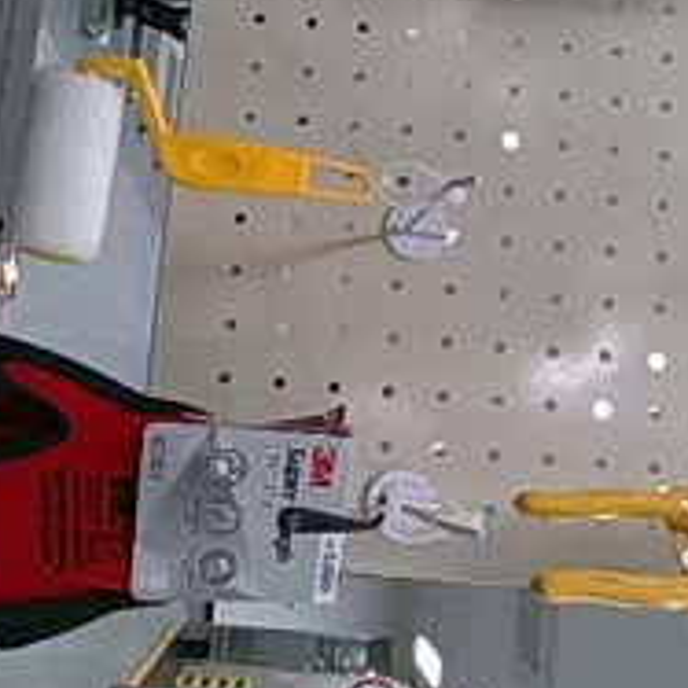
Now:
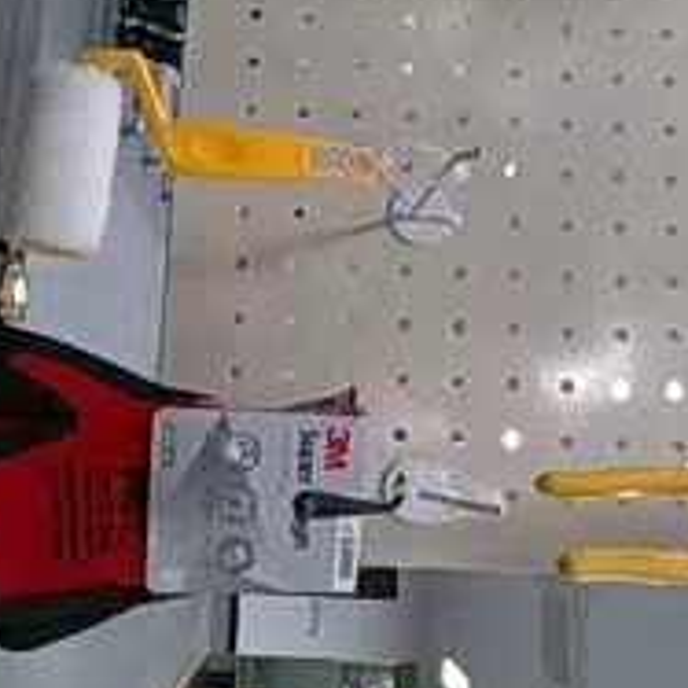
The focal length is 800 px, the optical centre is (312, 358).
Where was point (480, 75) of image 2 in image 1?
[478, 90]
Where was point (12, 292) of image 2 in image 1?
[3, 272]
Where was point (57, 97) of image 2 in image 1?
[57, 107]
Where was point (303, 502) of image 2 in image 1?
[287, 517]
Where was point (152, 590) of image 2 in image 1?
[136, 597]
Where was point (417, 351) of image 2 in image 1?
[405, 364]
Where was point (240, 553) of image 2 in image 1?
[224, 565]
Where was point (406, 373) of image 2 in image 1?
[393, 385]
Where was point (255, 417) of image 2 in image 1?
[243, 434]
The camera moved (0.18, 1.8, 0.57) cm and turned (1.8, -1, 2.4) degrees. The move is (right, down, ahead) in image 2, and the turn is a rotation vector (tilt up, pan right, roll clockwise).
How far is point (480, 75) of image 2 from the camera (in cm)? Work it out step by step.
In image 1: (478, 90)
Lens distortion: small
Corrected for the turn = (478, 90) rotated by (-1.8, 1, -2.4) degrees = (480, 110)
Parallax in y = 110 - 75 = 35 px
Pixels from centre = 110 - 358 = -248 px
Depth = (focal length · move down - pixels from centre · move ahead) / parallax = (800 · 1.8 - (-248) · 0.57) / 35 = (1440 - (-141.36)) / 35 = 1581.36 / 35 = 45.2 cm
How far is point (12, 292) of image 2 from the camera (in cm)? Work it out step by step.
In image 1: (3, 272)
Lens distortion: small
Corrected for the turn = (3, 272) rotated by (-1.8, 1, -2.4) degrees = (17, 310)
Parallax in y = 310 - 292 = 18 px
Pixels from centre = 310 - 358 = -48 px
Depth = (focal length · move down - pixels from centre · move ahead) / parallax = (800 · 1.8 - (-48) · 0.57) / 18 = (1440 - (-27.36)) / 18 = 1467.36 / 18 = 81.5 cm
